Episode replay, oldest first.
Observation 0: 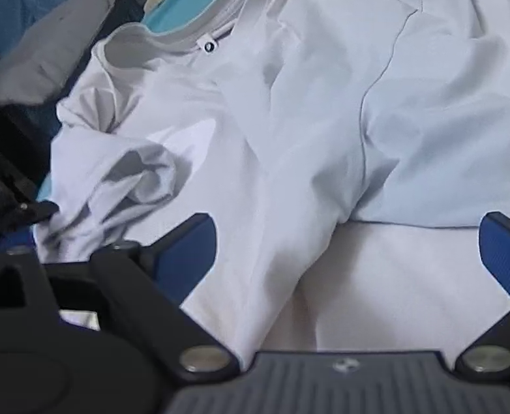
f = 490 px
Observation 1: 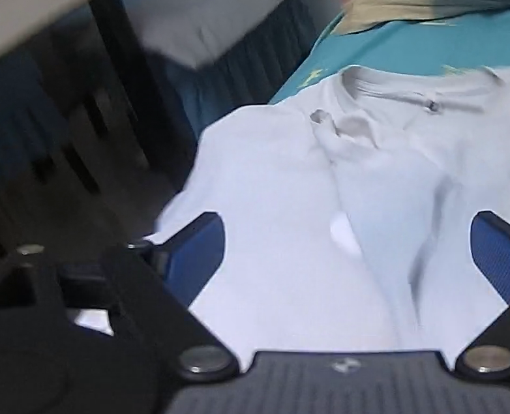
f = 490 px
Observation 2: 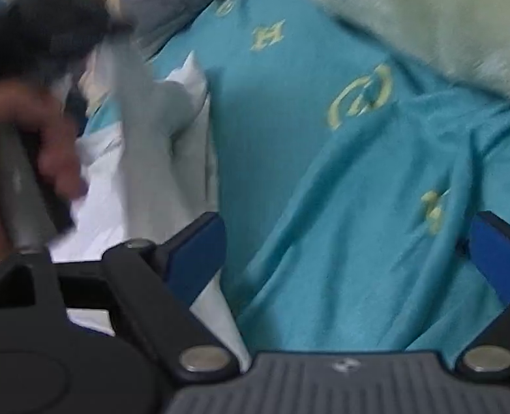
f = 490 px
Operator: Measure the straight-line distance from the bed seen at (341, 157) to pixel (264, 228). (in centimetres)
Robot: A string stretched from the bed seen at (341, 157) to pixel (264, 228) would measure 7.5cm.
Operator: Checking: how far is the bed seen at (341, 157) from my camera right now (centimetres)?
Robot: The bed seen at (341, 157) has a depth from the camera of 32.9cm.
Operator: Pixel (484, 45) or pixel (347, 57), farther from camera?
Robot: Between pixel (347, 57) and pixel (484, 45), the one that lies farther from the camera is pixel (347, 57).
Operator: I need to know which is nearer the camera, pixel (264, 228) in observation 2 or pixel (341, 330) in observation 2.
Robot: In the comparison between pixel (264, 228) in observation 2 and pixel (341, 330) in observation 2, the closer to the camera is pixel (341, 330) in observation 2.
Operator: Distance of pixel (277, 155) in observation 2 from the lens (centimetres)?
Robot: Pixel (277, 155) in observation 2 lies at roughly 38.9cm from the camera.
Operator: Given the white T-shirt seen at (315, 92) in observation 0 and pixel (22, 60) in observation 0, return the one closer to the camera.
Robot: Comparing how far the white T-shirt seen at (315, 92) in observation 0 and pixel (22, 60) in observation 0 are from the camera, the nearer is the white T-shirt seen at (315, 92) in observation 0.
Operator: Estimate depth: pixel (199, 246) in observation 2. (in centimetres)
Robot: Looking through the camera, pixel (199, 246) in observation 2 is about 12.6cm away.
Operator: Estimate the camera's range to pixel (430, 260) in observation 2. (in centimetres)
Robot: Pixel (430, 260) in observation 2 has a depth from the camera of 24.9cm.
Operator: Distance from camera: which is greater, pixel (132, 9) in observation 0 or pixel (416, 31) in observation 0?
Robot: Of the pair pixel (132, 9) in observation 0 and pixel (416, 31) in observation 0, the one farther out is pixel (132, 9) in observation 0.
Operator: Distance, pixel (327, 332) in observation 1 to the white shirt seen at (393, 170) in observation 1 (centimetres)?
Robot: The segment joining pixel (327, 332) in observation 1 and the white shirt seen at (393, 170) in observation 1 has a length of 15.5cm.
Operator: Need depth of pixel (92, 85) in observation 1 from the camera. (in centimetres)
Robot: Pixel (92, 85) in observation 1 has a depth from the camera of 145.5cm.
